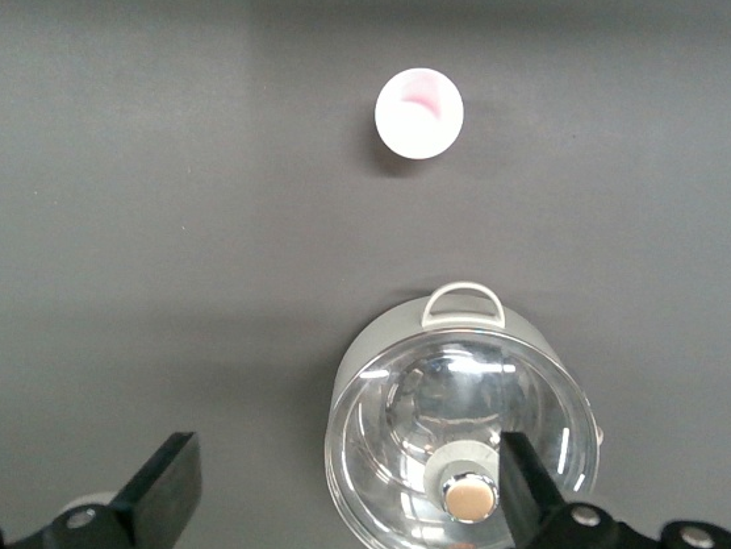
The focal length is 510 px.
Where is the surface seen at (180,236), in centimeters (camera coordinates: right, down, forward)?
(-20.0, -4.1, 55.3)

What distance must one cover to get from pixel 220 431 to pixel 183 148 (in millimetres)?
321

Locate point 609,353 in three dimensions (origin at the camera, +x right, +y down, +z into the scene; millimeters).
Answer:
(273, 88, 562)

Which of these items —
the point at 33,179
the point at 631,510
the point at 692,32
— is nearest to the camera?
the point at 692,32

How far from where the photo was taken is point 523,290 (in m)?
0.552

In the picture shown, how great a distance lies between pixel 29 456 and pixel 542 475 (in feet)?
2.225

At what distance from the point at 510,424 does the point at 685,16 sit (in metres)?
0.454

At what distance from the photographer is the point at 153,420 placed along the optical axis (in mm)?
594

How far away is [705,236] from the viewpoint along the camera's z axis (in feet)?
1.753

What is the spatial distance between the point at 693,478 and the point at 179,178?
26.63 inches

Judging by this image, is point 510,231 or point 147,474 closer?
point 147,474

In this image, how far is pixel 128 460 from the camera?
1.984 ft

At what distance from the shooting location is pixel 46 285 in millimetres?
568

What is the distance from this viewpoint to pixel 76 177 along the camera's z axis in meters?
0.545

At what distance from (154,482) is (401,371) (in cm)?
42.5

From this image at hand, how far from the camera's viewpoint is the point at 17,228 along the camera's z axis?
557mm

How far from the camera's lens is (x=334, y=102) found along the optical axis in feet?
1.715

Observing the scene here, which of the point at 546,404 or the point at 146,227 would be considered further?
the point at 146,227

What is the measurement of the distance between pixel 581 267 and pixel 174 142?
45.5 cm

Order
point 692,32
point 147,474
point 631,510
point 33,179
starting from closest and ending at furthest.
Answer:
point 147,474, point 692,32, point 33,179, point 631,510

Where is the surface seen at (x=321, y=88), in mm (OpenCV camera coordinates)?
(-45, -191, 521)

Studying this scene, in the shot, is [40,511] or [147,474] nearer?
[147,474]

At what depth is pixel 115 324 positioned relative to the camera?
574 mm
